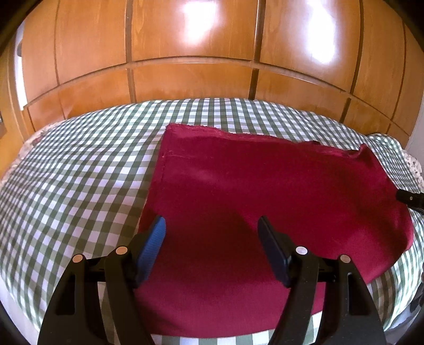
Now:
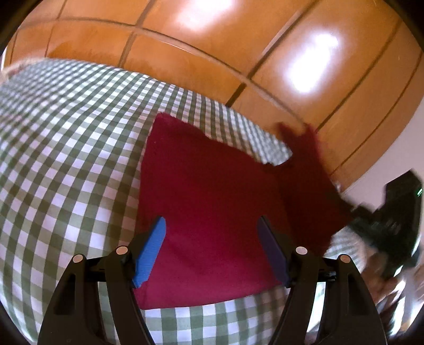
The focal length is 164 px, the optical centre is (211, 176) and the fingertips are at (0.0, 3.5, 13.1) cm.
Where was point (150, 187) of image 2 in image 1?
[156, 200]
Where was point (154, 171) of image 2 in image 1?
[162, 183]
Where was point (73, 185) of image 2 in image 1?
[89, 217]
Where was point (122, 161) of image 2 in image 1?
[135, 186]
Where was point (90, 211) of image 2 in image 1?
[102, 238]
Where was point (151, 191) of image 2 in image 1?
[158, 203]
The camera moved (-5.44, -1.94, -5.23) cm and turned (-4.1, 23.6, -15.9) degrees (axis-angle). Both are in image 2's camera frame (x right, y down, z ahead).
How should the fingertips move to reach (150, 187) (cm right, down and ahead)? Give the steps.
Match in image 1: (156, 200)
Lens distortion: small
Corrected for the turn = (156, 200) rotated by (4.1, -23.6, 15.9) degrees = (60, 162)
Parallax in x = 60 − 150 = -90 px
Pixels from centre = 60 − 211 = -151 px
Depth = (focal length × move right − pixels from centre × move ahead) / parallax = (164 × (-5.44) − (-151) × (-5.23)) / (-90) = (-892.16 − 789.73) / (-90) = -1681.89 / (-90) = 18.7 cm
Right of the camera ≈ -7.4 cm
Down from the camera ≈ 1.3 cm
From the fingertips = (right, down, depth) − fingertips = (-7.4, 1.3, 18.7) − (0.0, 3.5, 13.1) = (-7.4, -2.2, 5.6) cm
If I closed now, would that point be between the fingertips? no
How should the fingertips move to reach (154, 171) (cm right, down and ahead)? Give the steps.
Match in image 1: (162, 183)
Lens distortion: small
Corrected for the turn = (162, 183) rotated by (4.1, -23.6, 15.9) degrees = (75, 143)
Parallax in x = 75 − 154 = -79 px
Pixels from centre = 75 − 211 = -136 px
Depth = (focal length × move right − pixels from centre × move ahead) / parallax = (164 × (-5.44) − (-136) × (-5.23)) / (-79) = (-892.16 − 711.28) / (-79) = -1603.44 / (-79) = 20.3 cm
Right of the camera ≈ -7.4 cm
Down from the camera ≈ -0.7 cm
From the fingertips = (right, down, depth) − fingertips = (-7.4, -0.7, 20.3) − (0.0, 3.5, 13.1) = (-7.4, -4.2, 7.2) cm
If I closed now, would that point be between the fingertips? no
